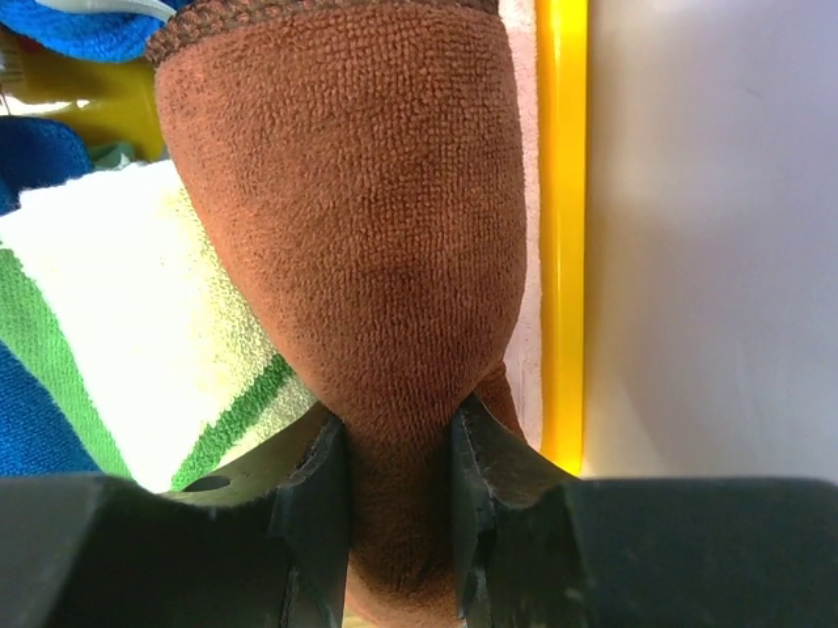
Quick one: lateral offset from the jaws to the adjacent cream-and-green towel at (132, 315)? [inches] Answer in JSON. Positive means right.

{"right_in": -2.4}

